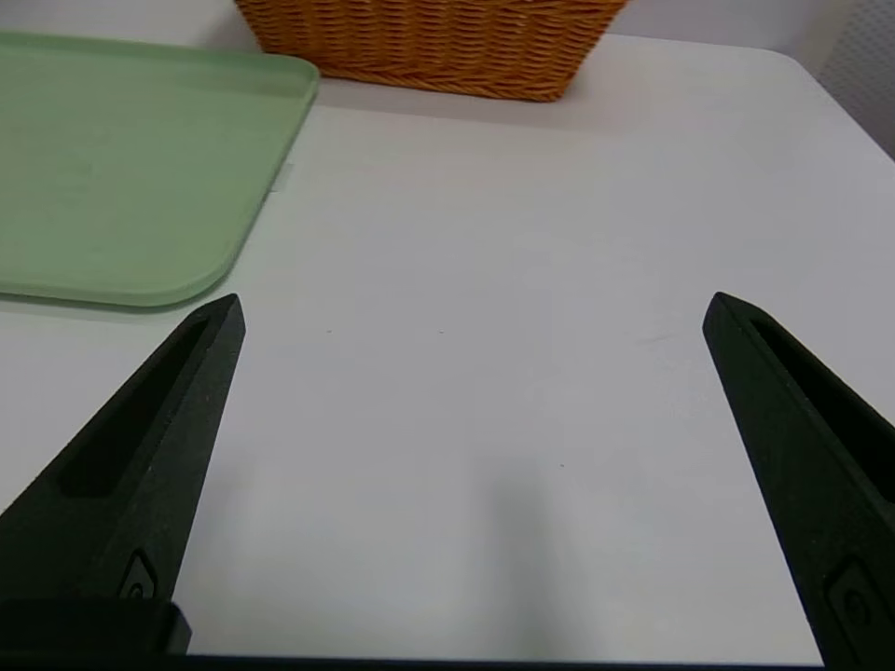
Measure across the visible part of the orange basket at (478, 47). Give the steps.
Physical span ~ 23.1 cm
Edge pixels: (264, 50), (589, 50)
Apparent span = 589 - 264 = 325 px
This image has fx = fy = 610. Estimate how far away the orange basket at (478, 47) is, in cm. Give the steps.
Distance from the camera = focal length * physical span / apparent span = 610 * 23.1 / 325 = 43.4 cm
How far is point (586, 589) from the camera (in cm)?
18.3
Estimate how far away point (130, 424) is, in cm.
9.0
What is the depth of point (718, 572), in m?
0.190
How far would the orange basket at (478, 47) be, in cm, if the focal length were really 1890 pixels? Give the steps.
Distance from the camera = focal length * physical span / apparent span = 1890 * 23.1 / 325 = 134.3 cm
